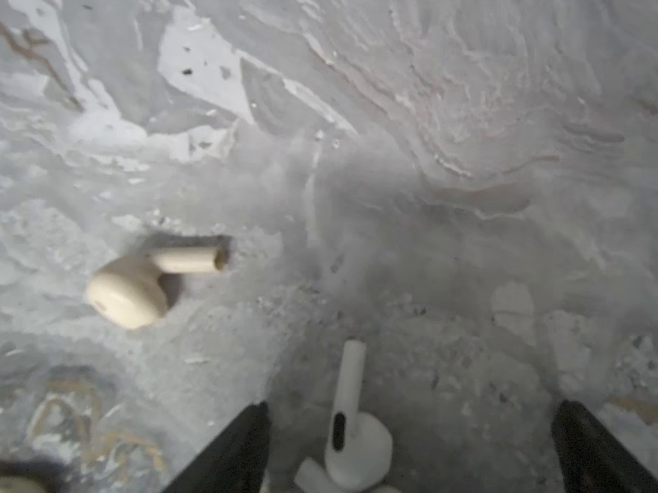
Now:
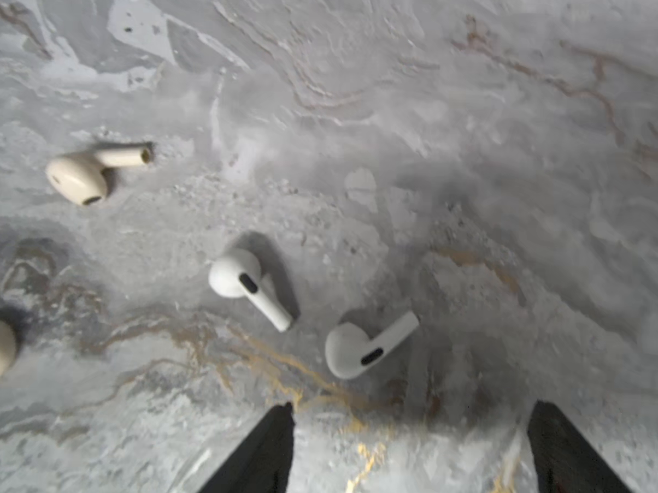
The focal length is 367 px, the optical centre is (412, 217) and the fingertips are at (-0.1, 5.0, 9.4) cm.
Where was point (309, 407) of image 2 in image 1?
out of view
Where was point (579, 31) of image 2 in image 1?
out of view
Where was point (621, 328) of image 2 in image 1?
out of view
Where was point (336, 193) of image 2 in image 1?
[479, 316]
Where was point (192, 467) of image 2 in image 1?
out of view
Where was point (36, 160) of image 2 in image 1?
[68, 256]
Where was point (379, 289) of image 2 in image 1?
[539, 453]
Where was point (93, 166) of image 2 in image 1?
[149, 277]
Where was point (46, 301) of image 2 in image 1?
[89, 453]
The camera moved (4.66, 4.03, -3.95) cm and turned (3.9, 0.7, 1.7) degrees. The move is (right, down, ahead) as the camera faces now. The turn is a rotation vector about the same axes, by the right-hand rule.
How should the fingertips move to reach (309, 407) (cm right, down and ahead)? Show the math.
Match in image 1: out of view, so can't triangulate
Depth ≈ 12.8 cm
Right of the camera ≈ -3.6 cm
Down from the camera ≈ 6.2 cm
Offset = (right, down, depth) − fingertips = (-3.6, 6.2, 12.8) − (-0.1, 5.0, 9.4) = (-3.5, 1.2, 3.4) cm
Would closing now pinch that exact spot? no
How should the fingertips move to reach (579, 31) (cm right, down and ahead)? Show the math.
Match in image 1: out of view, so can't triangulate
Depth ≈ 14.7 cm
Right of the camera ≈ 6.7 cm
Down from the camera ≈ -7.0 cm
Offset = (right, down, depth) − fingertips = (6.7, -7.0, 14.7) − (-0.1, 5.0, 9.4) = (6.8, -12.0, 5.3) cm
Would closing now pinch that exact spot? no
